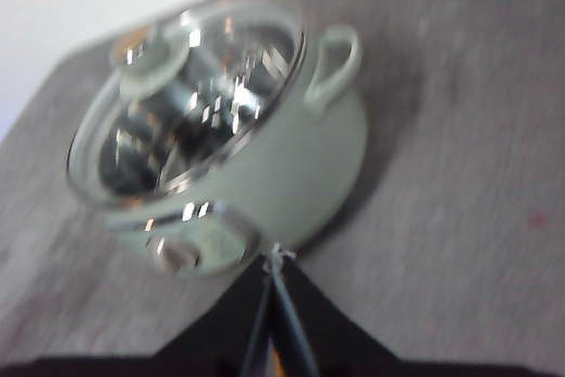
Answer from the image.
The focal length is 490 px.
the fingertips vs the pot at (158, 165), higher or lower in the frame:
lower
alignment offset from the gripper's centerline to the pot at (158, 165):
123 mm to the left; 106 mm down
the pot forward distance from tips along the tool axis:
368 mm
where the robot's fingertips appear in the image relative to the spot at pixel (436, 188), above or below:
below
